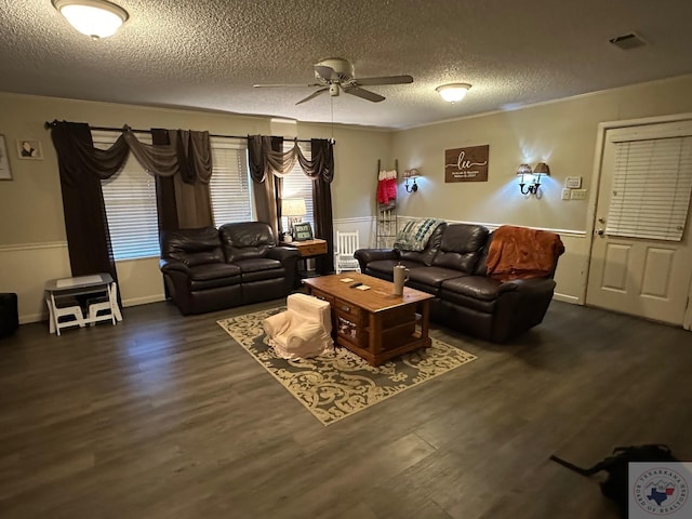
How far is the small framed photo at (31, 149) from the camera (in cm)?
396.9
